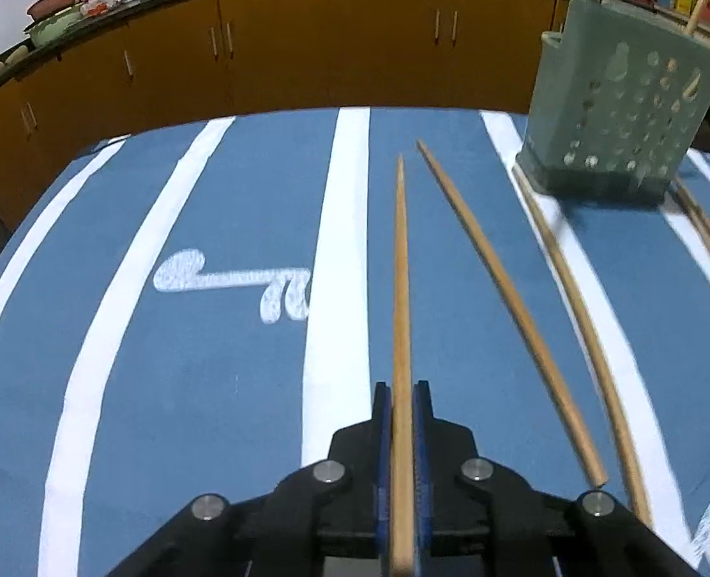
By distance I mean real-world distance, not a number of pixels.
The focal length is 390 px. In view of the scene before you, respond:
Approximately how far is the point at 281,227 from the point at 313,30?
1212 millimetres

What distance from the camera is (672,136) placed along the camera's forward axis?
19.8 cm

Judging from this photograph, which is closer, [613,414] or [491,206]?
[613,414]

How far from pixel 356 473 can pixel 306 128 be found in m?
0.30

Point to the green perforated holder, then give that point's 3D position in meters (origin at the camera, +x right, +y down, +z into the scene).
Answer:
[620, 100], at (0.163, -0.122, 0.184)

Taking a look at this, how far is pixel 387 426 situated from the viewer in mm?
102

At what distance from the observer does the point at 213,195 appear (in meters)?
0.27

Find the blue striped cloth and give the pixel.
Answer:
[212,393]

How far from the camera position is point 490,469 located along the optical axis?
2.98 inches

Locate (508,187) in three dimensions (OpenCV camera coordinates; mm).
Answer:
(107, -72, 255)

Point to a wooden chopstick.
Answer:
(401, 266)

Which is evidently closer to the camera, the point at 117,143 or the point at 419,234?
the point at 419,234

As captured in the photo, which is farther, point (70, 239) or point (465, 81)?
point (465, 81)

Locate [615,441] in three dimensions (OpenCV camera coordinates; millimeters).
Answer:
(111, 67, 132)

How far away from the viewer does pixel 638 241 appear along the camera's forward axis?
0.707 feet

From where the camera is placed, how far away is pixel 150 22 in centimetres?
102.9

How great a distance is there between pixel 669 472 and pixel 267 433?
0.583ft

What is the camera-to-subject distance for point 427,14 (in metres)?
1.05

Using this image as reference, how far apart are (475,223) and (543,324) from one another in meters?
0.08

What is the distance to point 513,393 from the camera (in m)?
0.15
